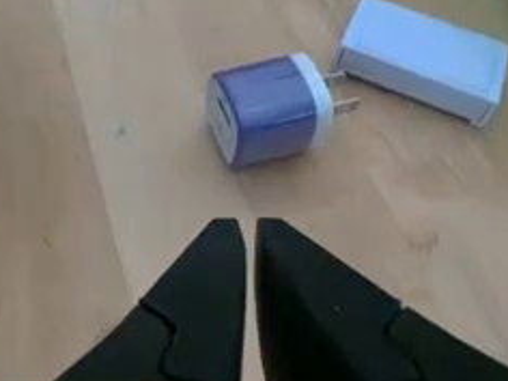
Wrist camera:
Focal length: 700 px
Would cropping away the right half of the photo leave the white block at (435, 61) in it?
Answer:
no
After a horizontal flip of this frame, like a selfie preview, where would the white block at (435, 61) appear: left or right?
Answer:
left
